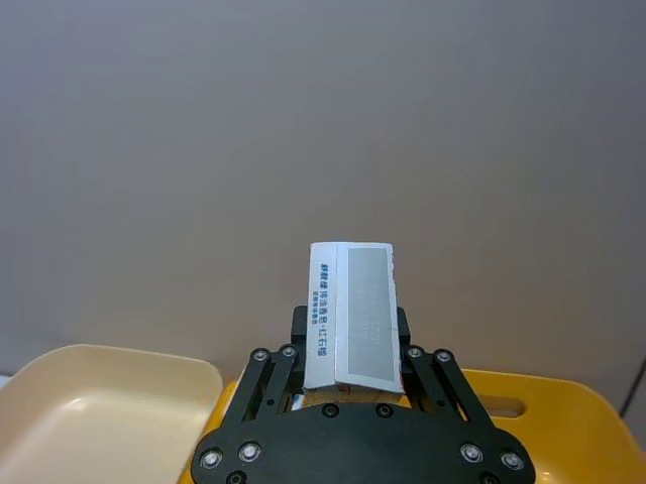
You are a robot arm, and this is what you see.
Can you tell how far point (340,444) is from the camera?
A: 0.110 metres
B: 0.055 metres
C: 0.028 metres
A
Relative to the camera, is point (533,63) farther off than point (257,332)?
A: No
B: Yes
A
Could you tell me how far apart point (340,444) and point (180,424) really are?
A: 0.257 metres
B: 0.087 metres
C: 0.442 metres
D: 0.149 metres
C
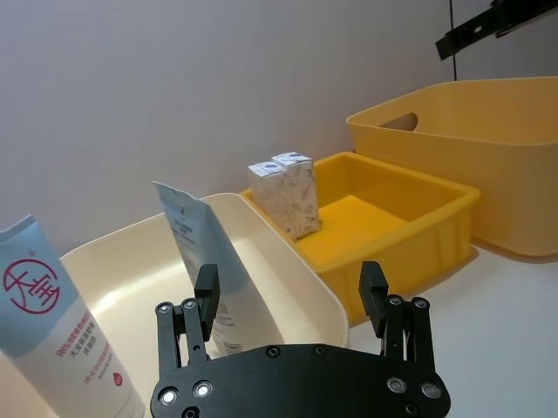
Can you tell how far point (231,387) is from the camera?
A: 0.065 metres
B: 0.112 metres
B
Relative to the camera, is point (23,108) farther off than point (299,399)?
A: No
B: Yes
B
Could you tell me how far apart point (518,183) and point (134,390) really are?
A: 0.662 metres
B: 0.360 metres
B
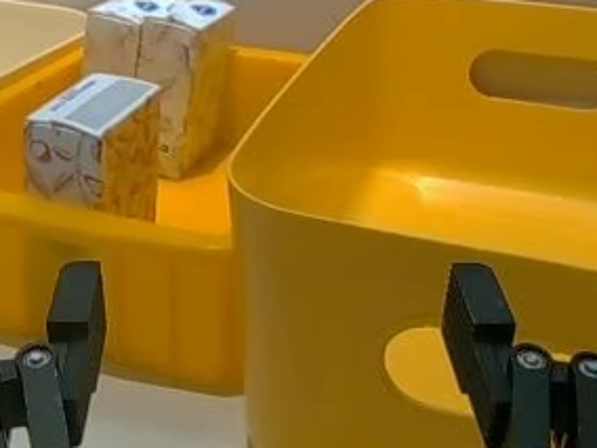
Can you tell how far point (143,234) is from the camera?
A: 0.311 metres
B: 0.172 metres
C: 0.563 metres
A
Relative to the camera, is point (501,135) farther off than point (560,322)?
A: Yes
B: No
A
Could you tell me how far apart point (392,270) and point (143,234) really are?
A: 0.186 metres
B: 0.115 metres
B
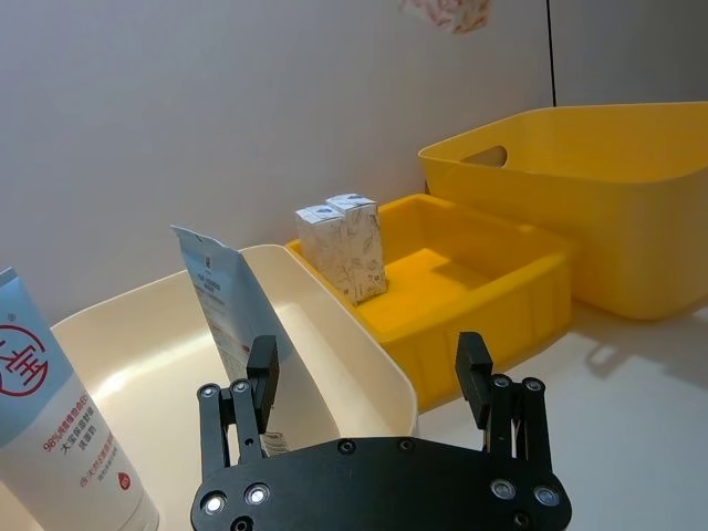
Can you tell how far point (586,503) is from the camera?
A: 0.115 metres
B: 0.224 metres
C: 0.059 metres
B
Relative to the camera, is point (128,257) farther off than point (603,480)?
A: Yes
B: No
A
Could you tell me how far apart point (128,257) and point (357,107) really are?
A: 0.161 metres
B: 0.286 metres
B
